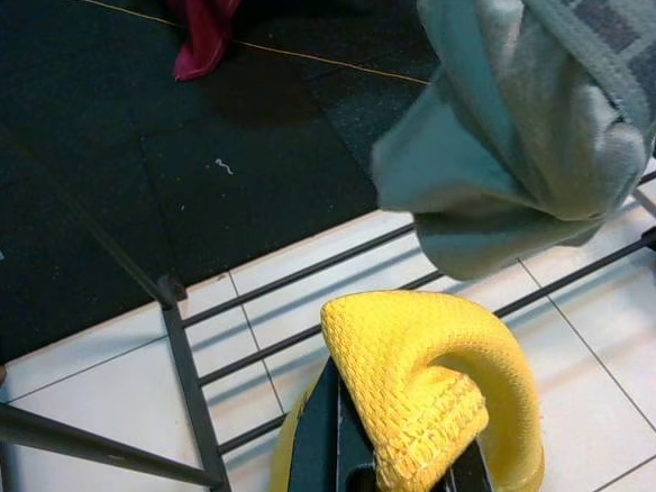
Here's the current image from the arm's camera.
- How far does the yellow cloth @ [427, 395] lie from the point of view of this shot (cm)? Return JSON.
- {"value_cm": 7.2}
- How far does the spot at [381, 337] lie from the point of view of this shot (cm)? Return JSON.
- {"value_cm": 8.2}
- How far does the spot at [509, 355] lie from the point of view of this shot (cm)? Return JSON.
- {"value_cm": 9.5}
- How far does the spot at [210, 169] lie from the point of view of this shot (cm)? Return JSON.
- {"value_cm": 108.8}
- How far does the spot at [507, 412] lie from the point of view of this shot (cm)? Return JSON.
- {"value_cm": 10.6}
- How far does the spot at [452, 446] lie from the point of view of this shot (cm)? Return JSON.
- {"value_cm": 6.7}
- Please determine whether the spot at [449, 418] is closer to the camera than the spot at [324, 114]. Return JSON.
- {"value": true}
